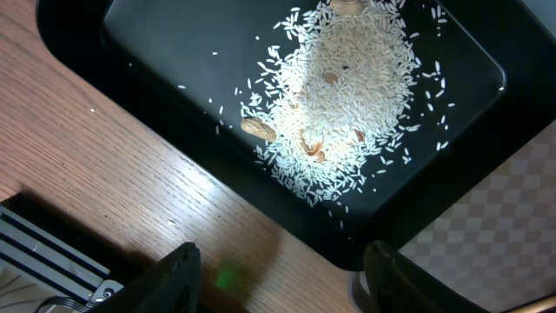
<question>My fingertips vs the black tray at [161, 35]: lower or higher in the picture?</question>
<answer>lower</answer>
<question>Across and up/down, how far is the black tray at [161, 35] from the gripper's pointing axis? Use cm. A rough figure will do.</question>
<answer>left by 8, then up by 6</answer>
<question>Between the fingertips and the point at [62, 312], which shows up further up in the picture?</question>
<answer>the fingertips</answer>
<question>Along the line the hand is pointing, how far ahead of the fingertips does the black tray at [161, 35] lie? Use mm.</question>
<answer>143</answer>
